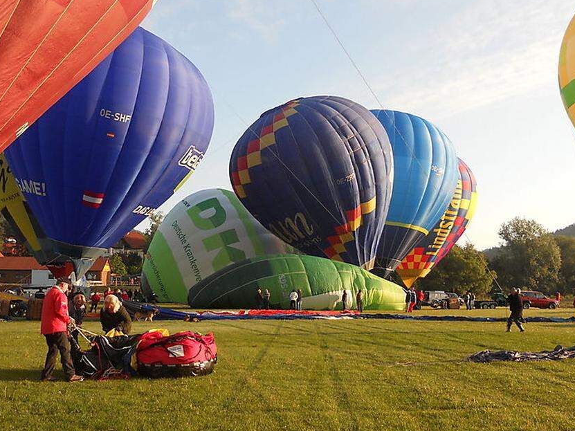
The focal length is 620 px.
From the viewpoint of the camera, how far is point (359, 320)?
62.6 ft

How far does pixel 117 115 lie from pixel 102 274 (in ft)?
149

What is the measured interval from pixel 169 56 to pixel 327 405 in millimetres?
17567

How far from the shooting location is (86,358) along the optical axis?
756cm

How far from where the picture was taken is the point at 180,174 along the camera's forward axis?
71.2 ft

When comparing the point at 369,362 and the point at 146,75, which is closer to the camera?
the point at 369,362

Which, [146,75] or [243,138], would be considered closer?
[146,75]

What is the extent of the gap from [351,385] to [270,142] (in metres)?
21.2

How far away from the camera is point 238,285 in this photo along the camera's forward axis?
901 inches

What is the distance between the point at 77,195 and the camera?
18.9m

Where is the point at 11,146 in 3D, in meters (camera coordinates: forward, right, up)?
(19.30, -8.72, 2.18)

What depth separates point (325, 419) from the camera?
5.44 m

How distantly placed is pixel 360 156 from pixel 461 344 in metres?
16.5

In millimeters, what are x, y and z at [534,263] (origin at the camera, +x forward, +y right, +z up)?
(66490, 26503, -5121)

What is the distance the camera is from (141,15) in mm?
11906

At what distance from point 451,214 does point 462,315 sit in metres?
12.3

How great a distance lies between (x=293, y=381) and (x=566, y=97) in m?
18.5

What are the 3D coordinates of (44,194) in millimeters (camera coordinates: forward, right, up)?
(19088, -7575, 648)

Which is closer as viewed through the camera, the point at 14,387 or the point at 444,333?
the point at 14,387

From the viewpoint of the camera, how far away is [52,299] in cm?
746

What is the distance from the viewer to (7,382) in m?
7.01

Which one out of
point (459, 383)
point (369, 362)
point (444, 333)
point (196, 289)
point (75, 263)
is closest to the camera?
point (459, 383)

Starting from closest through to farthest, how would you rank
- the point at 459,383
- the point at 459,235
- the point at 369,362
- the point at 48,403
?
the point at 48,403, the point at 459,383, the point at 369,362, the point at 459,235
